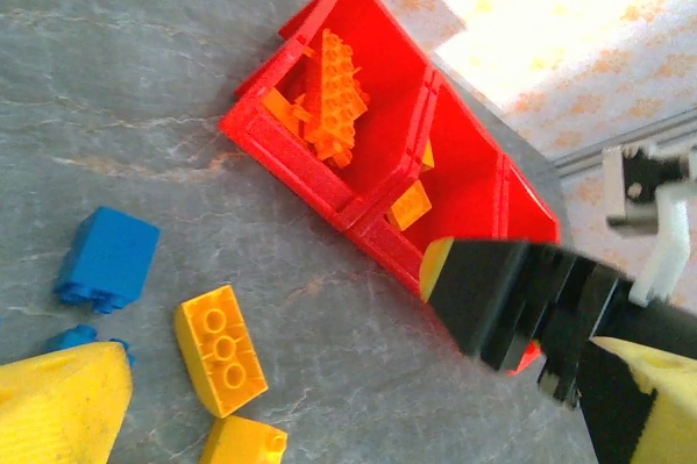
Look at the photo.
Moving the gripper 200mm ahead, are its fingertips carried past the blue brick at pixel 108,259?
yes
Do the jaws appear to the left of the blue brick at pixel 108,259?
no
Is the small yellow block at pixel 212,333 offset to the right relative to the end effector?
no
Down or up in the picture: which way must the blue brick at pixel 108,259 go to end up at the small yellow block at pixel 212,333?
down
